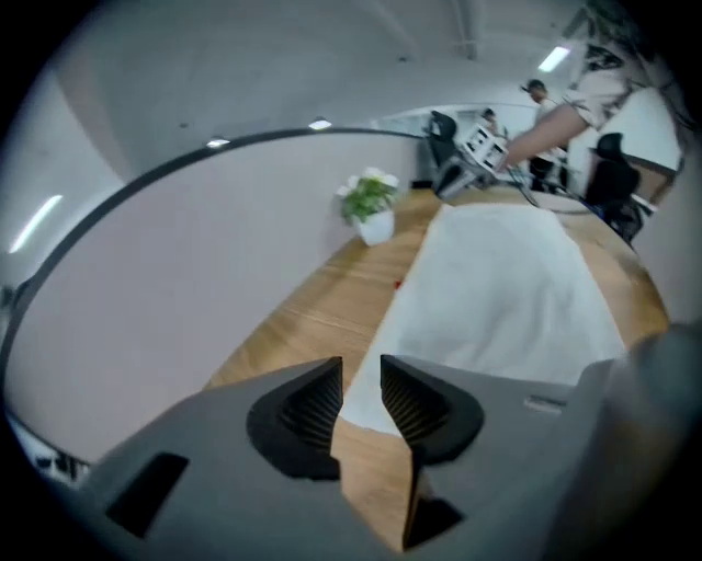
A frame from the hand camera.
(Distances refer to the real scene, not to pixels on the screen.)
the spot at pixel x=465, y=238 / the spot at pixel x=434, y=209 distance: 19.4 centimeters
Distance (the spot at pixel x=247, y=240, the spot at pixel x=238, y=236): 1.3 centimeters
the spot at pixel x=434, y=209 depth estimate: 42.5 centimeters
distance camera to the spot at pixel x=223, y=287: 17.8 centimeters
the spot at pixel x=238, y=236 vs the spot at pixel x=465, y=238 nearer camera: the spot at pixel x=238, y=236
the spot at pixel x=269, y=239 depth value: 22.1 centimeters
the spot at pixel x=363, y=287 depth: 25.3 centimeters
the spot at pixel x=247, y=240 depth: 19.5 centimeters
